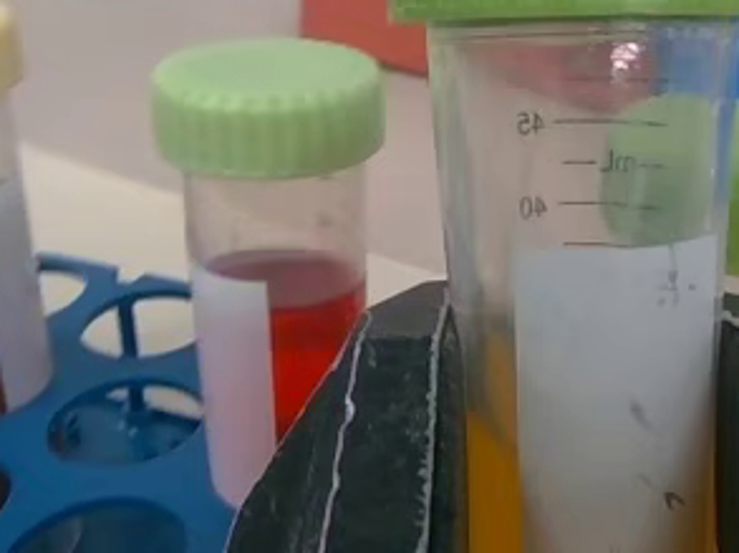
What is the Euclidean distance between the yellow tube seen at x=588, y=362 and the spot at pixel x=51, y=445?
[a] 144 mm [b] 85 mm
[a] 144 mm

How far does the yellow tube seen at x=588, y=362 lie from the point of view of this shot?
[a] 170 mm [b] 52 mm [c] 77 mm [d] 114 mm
[c] 77 mm

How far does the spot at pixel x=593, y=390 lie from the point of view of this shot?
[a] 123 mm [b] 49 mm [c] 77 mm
[c] 77 mm

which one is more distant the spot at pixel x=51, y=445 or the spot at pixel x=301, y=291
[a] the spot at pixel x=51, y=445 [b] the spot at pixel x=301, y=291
[a] the spot at pixel x=51, y=445

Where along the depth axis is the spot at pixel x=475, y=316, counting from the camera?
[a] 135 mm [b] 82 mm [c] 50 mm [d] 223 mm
[b] 82 mm

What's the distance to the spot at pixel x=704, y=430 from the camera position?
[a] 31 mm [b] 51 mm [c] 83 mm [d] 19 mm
[c] 83 mm

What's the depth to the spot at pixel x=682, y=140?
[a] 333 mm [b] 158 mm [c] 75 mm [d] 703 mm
[c] 75 mm

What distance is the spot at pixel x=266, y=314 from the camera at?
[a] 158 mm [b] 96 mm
[a] 158 mm

